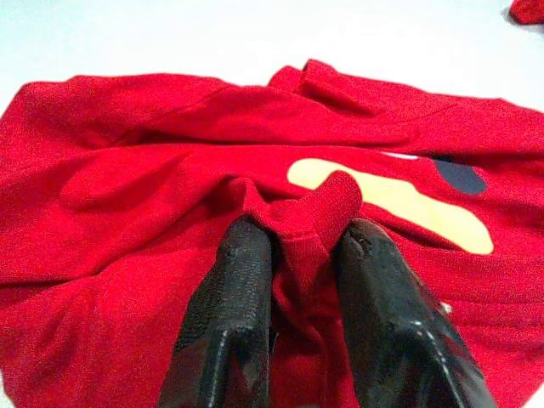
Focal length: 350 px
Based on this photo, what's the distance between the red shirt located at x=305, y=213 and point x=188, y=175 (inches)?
2.3 inches.
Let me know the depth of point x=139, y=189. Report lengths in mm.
130 millimetres.
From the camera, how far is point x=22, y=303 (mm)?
106 millimetres.
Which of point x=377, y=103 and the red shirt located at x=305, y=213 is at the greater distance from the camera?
Point x=377, y=103.
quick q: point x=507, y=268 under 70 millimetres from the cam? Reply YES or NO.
NO.
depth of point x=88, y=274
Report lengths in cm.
11.5 centimetres.
